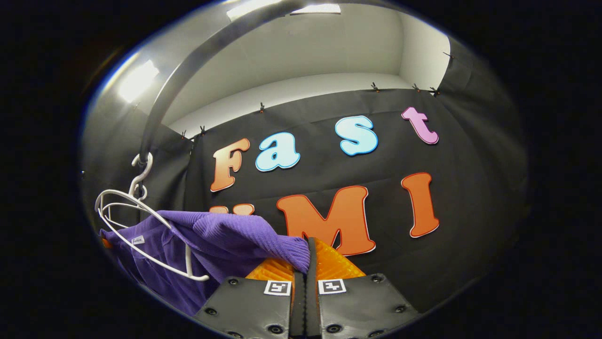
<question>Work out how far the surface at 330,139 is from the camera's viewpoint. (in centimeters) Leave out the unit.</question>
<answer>79.2</answer>
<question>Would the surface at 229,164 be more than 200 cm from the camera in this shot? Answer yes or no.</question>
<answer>No.</answer>
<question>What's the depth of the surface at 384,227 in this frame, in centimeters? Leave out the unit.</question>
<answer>54.6</answer>
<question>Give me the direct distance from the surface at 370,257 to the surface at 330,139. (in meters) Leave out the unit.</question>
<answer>0.696</answer>
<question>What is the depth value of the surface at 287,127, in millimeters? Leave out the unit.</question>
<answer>923</answer>
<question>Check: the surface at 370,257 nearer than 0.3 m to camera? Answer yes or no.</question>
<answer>No.</answer>
